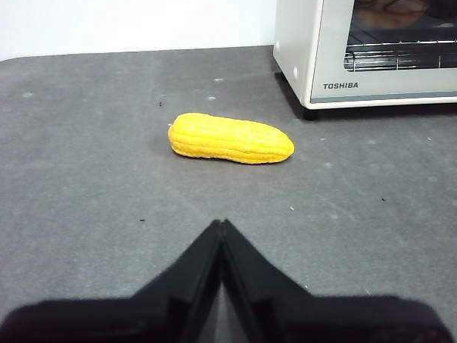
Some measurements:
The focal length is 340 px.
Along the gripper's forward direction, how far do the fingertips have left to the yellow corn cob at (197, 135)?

Around 23.7 cm.

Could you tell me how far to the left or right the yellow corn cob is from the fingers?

2.5 cm to the left.

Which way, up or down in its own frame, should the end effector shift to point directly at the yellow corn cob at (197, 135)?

Down.

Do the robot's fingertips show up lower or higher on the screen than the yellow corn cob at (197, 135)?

Lower.

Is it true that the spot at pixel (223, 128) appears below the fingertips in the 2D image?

No.

